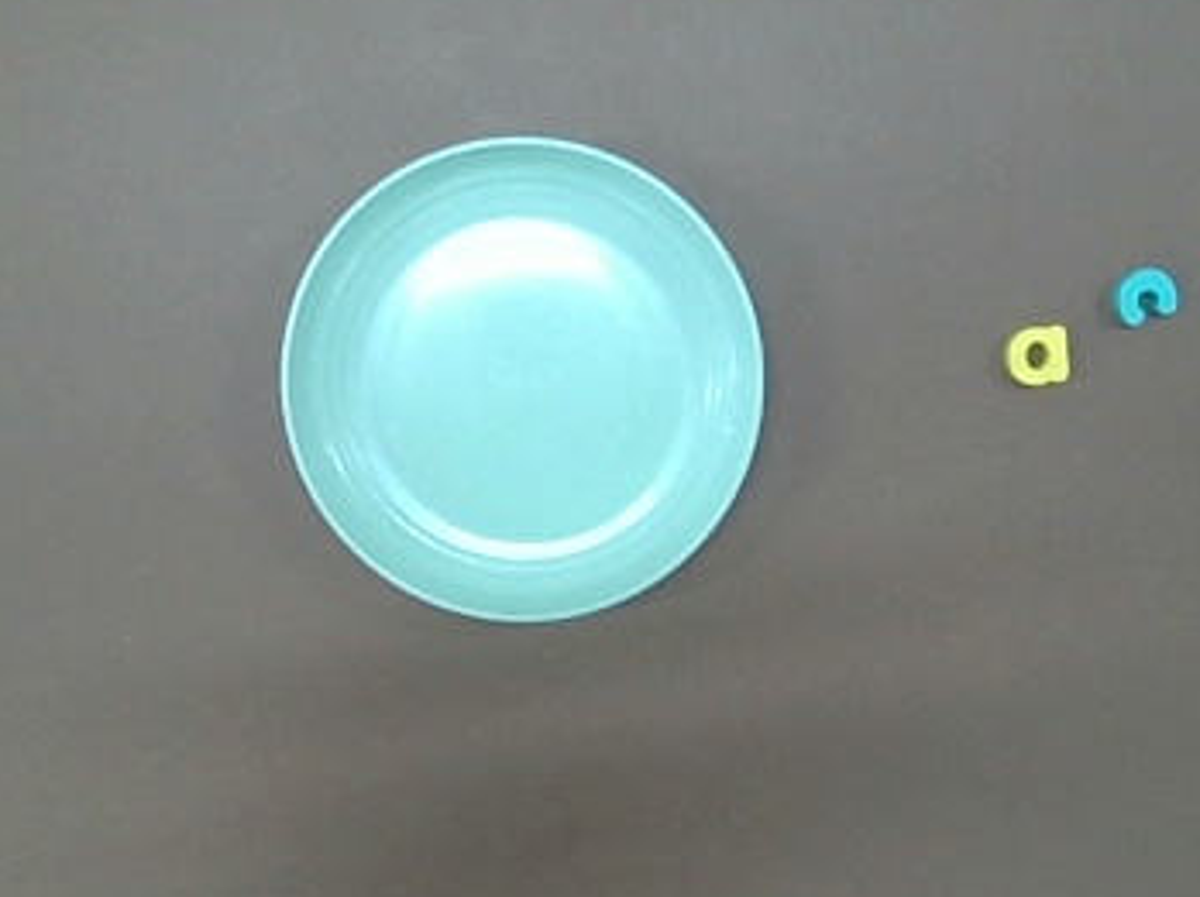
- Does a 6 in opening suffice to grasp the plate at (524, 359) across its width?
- No.
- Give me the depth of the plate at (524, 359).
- ~56 cm.
